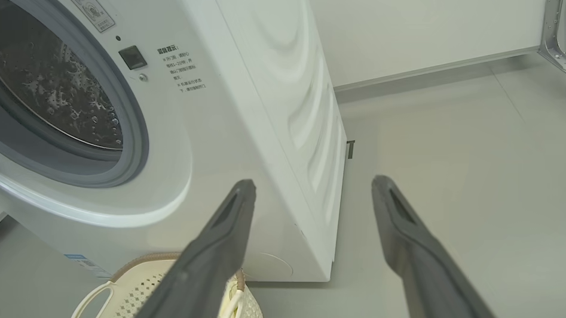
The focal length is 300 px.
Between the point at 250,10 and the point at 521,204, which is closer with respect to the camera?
the point at 250,10

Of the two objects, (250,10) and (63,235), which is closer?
(250,10)

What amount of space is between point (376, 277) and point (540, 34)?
771 millimetres

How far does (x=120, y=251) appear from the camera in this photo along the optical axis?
0.578 metres

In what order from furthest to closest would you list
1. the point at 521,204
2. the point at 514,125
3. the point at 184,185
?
the point at 514,125
the point at 521,204
the point at 184,185

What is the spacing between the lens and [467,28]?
0.706 metres

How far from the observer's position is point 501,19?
0.678 meters

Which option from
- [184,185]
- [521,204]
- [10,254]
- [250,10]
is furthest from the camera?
[10,254]

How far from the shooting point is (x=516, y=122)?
0.647 m

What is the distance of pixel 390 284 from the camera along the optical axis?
1.653 ft

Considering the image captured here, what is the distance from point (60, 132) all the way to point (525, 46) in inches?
42.31

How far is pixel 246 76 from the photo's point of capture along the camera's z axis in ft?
1.073

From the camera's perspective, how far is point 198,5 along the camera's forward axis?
10.25 inches

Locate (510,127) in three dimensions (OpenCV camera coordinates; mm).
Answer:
(546, -74, 644)

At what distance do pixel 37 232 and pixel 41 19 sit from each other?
1.582ft

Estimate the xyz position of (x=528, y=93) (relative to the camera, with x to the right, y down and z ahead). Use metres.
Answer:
(0.649, -0.174, 0.697)

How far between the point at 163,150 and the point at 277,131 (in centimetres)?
14.7

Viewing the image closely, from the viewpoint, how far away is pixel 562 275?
1.341ft

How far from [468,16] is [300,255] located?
2.354 feet

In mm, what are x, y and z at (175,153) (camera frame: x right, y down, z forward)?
(-134, -8, 383)

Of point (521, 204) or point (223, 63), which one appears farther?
point (521, 204)

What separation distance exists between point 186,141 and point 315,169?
23.6 cm

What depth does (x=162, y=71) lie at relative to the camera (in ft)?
0.985
